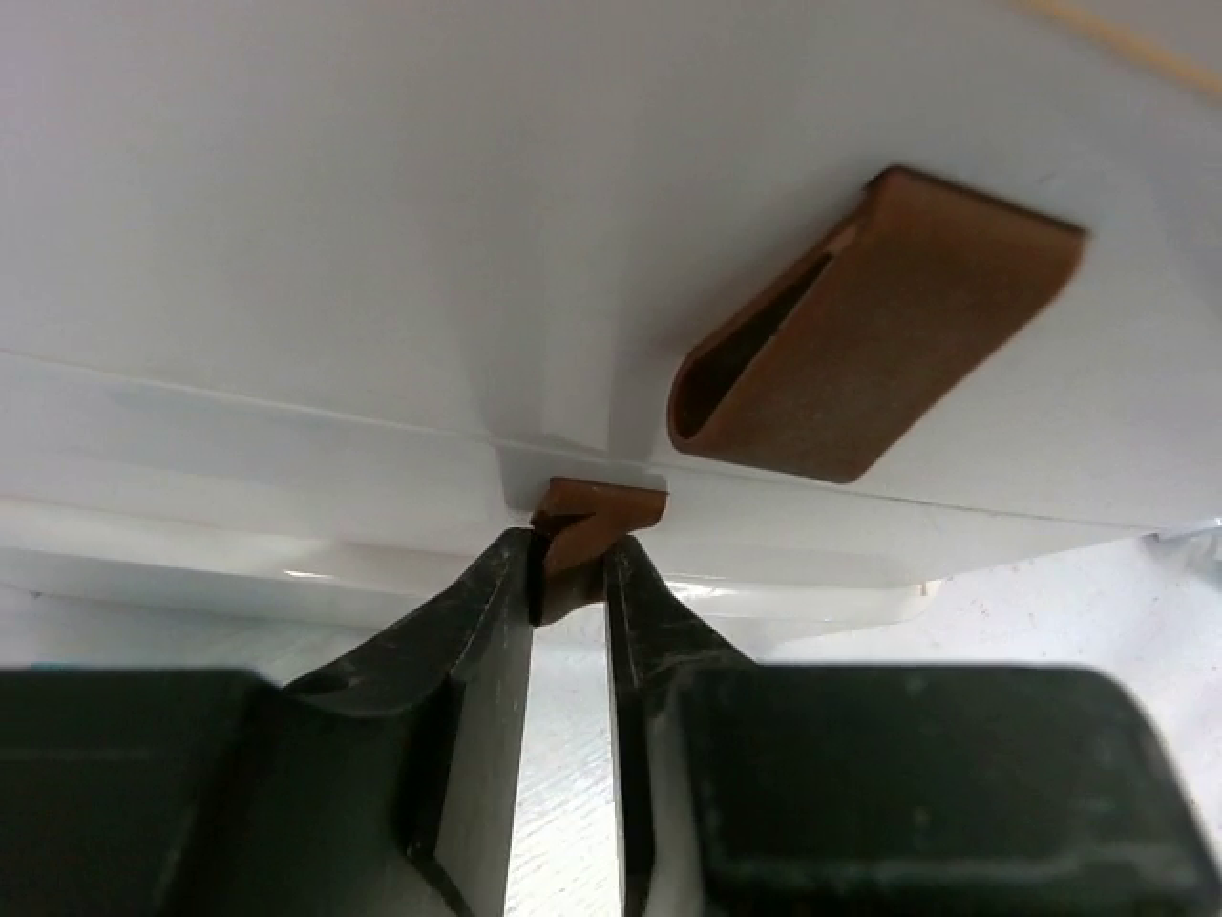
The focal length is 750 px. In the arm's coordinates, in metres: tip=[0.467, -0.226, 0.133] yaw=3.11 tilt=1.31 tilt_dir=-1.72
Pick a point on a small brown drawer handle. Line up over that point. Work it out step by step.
Small brown drawer handle: pixel (598, 509)
Going straight down, the gripper lands at: (569, 550)
Error right in the picture ~ -0.002 m
Error up in the picture ~ 0.001 m
Picture right, in the arm's axes = (cos(yaw), sin(yaw)) = (cos(3.11), sin(3.11)) = (-1.000, 0.032)
Picture up, in the arm's axes = (-sin(yaw), cos(yaw)) = (-0.032, -1.000)
Move = error right * picture right + error up * picture up = -0.002 * (-1.000, 0.032) + 0.001 * (-0.032, -1.000) = (0.002, -0.001) m
Target = tip + move = (0.467, -0.226) + (0.002, -0.001) = (0.469, -0.227) m
Distance to move = sqrt(0.002**2 + (-0.001)**2) = 0.002 m
Already lined up (within 0.02 m)? 0.002 < 0.02, so yes
